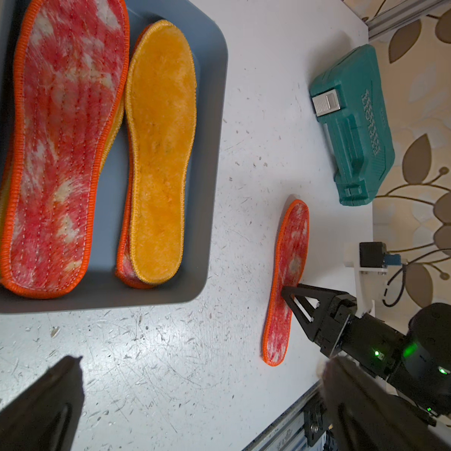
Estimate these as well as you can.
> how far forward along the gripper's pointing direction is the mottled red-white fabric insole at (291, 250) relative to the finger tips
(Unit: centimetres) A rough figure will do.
28 cm.
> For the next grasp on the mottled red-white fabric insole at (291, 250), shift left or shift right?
Right.
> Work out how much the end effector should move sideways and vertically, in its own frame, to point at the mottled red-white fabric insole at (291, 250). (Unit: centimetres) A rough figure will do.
Right by 14 cm, down by 13 cm.
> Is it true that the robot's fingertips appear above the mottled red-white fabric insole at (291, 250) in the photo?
No.
